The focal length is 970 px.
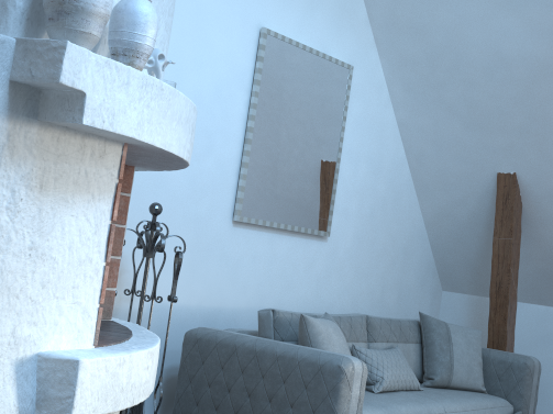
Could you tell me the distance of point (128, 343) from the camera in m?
3.71

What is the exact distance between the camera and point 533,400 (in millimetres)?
6434

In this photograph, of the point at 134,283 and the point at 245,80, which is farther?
the point at 245,80

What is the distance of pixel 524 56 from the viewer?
20.5 ft

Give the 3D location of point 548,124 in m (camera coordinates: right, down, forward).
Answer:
(1.83, -0.56, 6.44)

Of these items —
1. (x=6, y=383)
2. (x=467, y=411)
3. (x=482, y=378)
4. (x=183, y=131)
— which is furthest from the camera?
(x=482, y=378)

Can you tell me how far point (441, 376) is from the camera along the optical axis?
20.4 ft

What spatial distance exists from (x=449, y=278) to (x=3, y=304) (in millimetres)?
5312

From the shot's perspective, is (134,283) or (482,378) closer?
(134,283)

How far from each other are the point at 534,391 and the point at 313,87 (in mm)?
2517

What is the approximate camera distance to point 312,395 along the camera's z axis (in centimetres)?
474

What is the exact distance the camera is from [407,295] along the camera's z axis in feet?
24.7

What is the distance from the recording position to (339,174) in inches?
264

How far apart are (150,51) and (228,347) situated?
2.26 metres

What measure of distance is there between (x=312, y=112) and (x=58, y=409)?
3.61 meters

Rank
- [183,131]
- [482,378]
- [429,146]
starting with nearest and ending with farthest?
1. [183,131]
2. [482,378]
3. [429,146]

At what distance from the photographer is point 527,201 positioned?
6915mm

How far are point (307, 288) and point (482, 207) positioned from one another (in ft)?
5.19

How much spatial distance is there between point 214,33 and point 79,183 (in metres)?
2.59

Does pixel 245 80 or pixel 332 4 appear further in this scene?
pixel 332 4

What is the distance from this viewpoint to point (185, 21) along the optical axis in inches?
215

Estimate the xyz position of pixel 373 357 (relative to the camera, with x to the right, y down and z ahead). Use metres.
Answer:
(0.57, 0.89, 5.72)

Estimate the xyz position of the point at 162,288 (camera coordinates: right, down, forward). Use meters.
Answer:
(-0.63, 0.45, 5.50)
